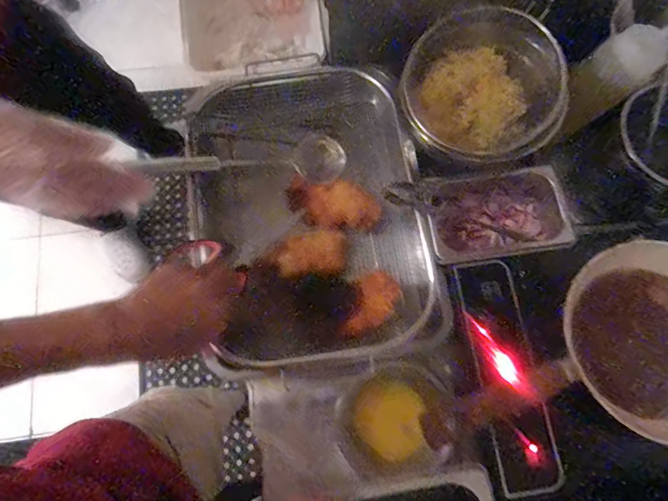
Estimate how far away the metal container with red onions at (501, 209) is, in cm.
55.4
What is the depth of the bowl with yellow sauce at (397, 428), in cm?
49.2
